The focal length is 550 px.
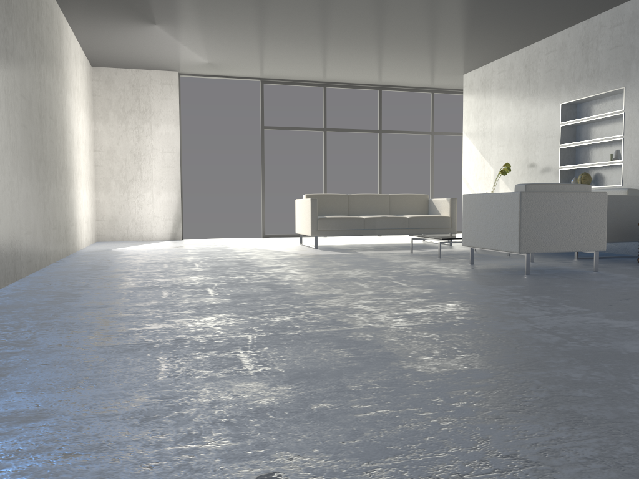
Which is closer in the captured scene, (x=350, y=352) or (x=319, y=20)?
(x=350, y=352)

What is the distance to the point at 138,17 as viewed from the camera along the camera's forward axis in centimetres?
583

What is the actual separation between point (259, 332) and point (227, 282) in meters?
1.49

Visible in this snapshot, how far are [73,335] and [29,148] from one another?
8.50 feet

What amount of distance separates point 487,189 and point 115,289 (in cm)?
590

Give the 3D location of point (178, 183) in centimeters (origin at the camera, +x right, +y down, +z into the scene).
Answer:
(-211, -84, 828)

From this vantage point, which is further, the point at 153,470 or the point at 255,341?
the point at 255,341

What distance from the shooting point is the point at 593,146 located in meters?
6.22

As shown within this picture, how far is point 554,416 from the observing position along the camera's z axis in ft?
4.28

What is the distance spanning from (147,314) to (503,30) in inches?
216

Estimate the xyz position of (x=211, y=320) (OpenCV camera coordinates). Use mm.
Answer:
(-476, 356, 2434)

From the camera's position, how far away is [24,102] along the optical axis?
13.3 ft

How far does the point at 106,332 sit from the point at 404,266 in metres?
2.85

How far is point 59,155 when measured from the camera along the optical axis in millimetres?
5370

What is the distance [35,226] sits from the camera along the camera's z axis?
4.34 meters

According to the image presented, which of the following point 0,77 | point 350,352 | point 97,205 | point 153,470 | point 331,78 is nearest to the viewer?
point 153,470

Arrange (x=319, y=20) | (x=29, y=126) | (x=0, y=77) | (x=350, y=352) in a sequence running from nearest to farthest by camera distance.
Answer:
(x=350, y=352) → (x=0, y=77) → (x=29, y=126) → (x=319, y=20)

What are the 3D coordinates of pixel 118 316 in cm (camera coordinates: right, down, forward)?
(-92, 35, 253)

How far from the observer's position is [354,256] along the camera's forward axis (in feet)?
17.9

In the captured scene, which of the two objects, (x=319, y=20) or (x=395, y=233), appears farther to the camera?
(x=395, y=233)

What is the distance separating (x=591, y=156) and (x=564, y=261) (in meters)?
1.94

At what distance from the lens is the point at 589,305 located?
2.75m

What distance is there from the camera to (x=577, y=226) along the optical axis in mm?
4038
